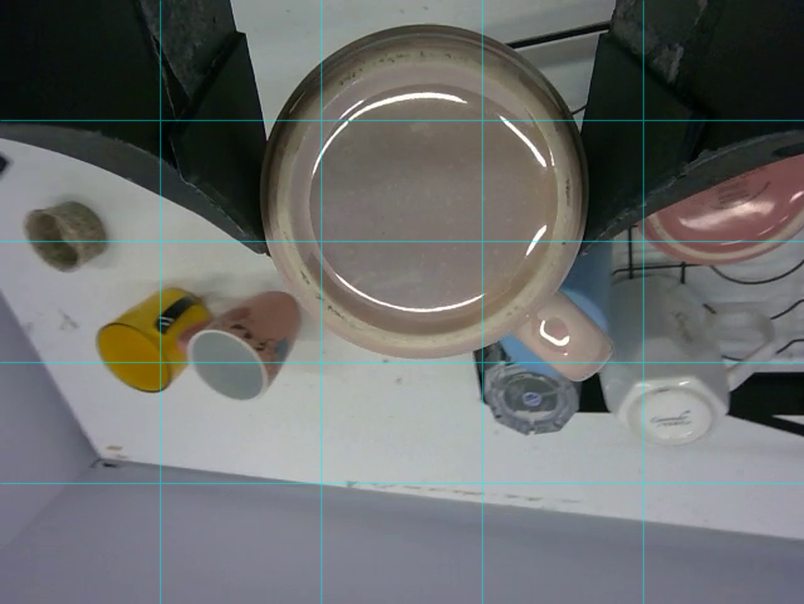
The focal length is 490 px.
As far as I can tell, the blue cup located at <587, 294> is 263mm from the camera.
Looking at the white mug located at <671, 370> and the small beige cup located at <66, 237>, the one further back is the small beige cup.
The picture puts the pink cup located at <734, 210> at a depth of 231mm.
